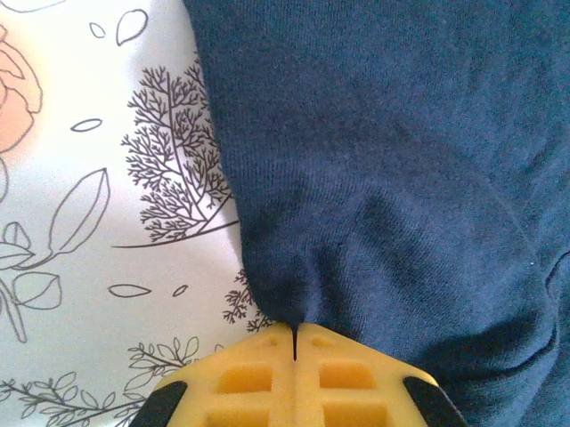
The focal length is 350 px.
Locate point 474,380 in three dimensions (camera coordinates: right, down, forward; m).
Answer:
(0.062, 0.055, 0.114)

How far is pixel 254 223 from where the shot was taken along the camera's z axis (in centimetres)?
8.4

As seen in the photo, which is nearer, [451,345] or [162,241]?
[162,241]

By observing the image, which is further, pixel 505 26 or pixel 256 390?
pixel 505 26

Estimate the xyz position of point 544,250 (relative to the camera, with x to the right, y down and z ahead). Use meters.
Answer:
(0.093, 0.013, 0.124)

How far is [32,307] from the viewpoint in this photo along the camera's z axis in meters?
0.074

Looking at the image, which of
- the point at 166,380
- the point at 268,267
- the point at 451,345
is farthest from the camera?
the point at 451,345

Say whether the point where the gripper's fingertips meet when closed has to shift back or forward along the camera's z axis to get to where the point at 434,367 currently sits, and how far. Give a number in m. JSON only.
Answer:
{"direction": "forward", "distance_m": 0.018}

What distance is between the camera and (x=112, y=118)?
7.3cm

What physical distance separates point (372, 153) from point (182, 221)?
50 mm

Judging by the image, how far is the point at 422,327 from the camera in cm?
10.4

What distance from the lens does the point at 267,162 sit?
7.9cm

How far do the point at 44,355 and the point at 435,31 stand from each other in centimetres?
12.8

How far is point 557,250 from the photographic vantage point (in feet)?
0.411

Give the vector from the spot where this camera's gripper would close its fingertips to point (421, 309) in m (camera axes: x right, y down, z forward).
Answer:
(0.037, -0.006, 0.008)

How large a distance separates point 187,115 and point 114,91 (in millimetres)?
15

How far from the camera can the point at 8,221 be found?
0.229 ft

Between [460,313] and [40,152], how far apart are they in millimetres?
117

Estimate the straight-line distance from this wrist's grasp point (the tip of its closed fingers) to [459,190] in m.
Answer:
0.064

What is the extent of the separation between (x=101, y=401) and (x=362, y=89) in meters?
0.102

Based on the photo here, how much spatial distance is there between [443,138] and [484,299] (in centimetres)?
5.2

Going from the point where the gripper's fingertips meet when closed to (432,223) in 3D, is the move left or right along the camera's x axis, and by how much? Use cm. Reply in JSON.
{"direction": "right", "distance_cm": 3.8}

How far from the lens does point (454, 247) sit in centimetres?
9.9

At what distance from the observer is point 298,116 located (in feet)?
0.271

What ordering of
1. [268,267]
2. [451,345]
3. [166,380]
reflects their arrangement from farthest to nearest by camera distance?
1. [451,345]
2. [268,267]
3. [166,380]

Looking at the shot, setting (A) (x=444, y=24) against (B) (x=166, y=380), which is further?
(A) (x=444, y=24)

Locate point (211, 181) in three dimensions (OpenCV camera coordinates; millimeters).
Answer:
(-18, -8, 82)
